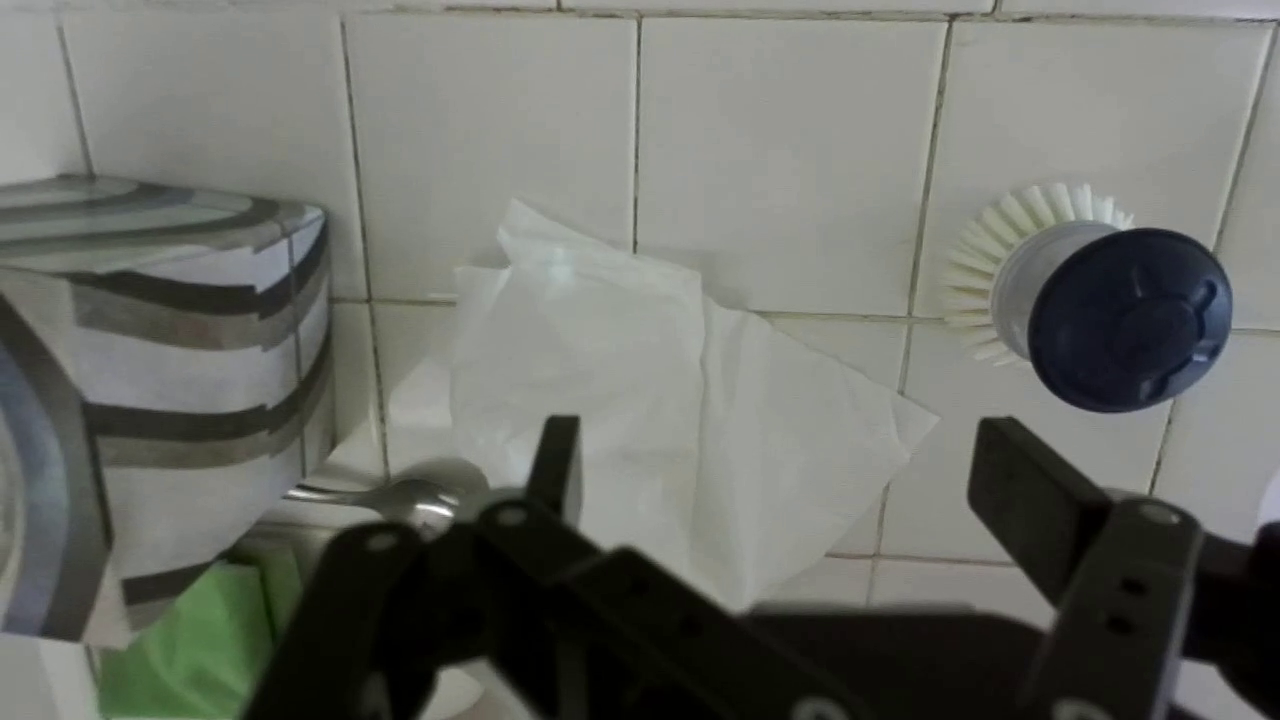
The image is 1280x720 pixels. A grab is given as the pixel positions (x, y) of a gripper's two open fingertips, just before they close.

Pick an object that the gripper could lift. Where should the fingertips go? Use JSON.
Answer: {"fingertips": [[1020, 406], [1170, 193]]}

